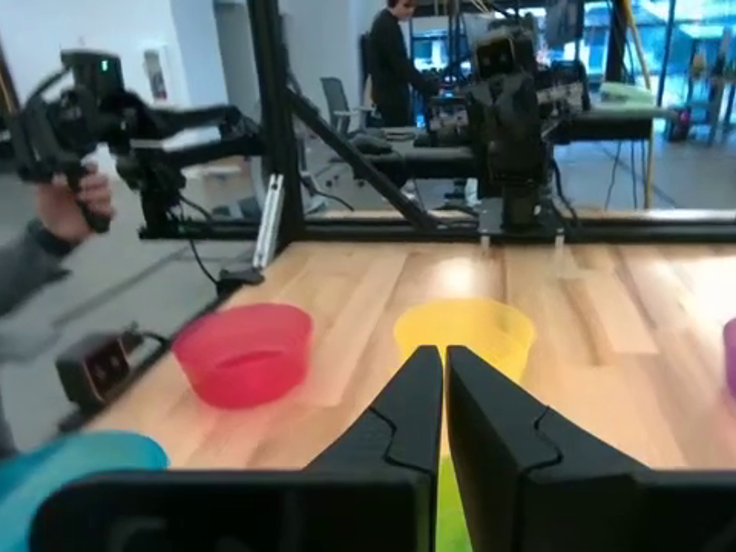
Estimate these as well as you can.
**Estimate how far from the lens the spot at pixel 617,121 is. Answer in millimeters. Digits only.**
1031

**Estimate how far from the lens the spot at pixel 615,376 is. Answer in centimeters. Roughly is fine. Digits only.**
41

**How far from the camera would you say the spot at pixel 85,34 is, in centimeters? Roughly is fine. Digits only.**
444

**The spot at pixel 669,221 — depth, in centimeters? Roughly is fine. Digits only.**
73

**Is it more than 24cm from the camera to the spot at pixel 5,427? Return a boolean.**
True

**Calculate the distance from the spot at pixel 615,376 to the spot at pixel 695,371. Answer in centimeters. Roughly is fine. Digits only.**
7

